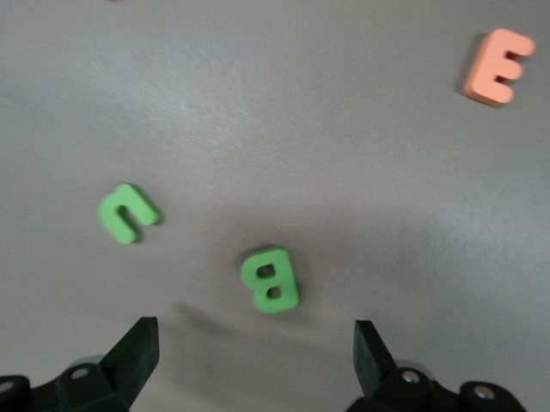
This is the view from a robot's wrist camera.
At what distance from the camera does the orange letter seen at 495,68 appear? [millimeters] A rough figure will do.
167
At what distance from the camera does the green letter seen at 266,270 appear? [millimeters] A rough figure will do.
179
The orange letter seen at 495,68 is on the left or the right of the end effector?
right
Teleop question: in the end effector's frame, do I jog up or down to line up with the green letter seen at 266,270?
up
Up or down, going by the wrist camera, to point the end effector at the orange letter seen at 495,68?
up
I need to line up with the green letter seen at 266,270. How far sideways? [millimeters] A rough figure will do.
4 to the right
